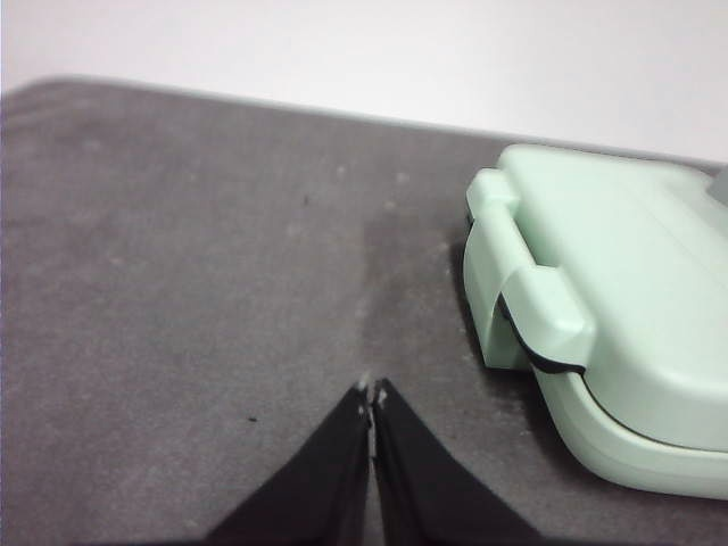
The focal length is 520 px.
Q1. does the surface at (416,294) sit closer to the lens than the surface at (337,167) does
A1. yes

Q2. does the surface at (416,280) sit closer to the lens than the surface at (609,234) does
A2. no

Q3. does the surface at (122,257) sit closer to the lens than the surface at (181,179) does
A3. yes

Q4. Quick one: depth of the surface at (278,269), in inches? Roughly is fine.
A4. 14

